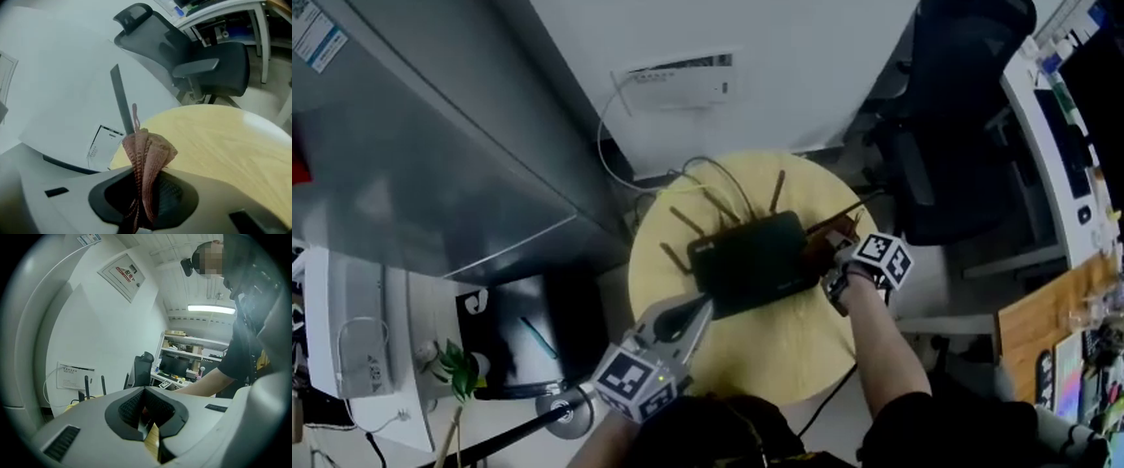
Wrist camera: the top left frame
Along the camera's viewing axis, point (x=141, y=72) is 22.2 in out.
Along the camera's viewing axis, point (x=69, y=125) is 16.5 in out.
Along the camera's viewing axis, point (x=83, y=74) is 15.9 in out.
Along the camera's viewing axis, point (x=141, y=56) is 21.2 in out.
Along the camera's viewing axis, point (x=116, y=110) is 21.5 in out.
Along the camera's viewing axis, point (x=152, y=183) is 3.1 in out.
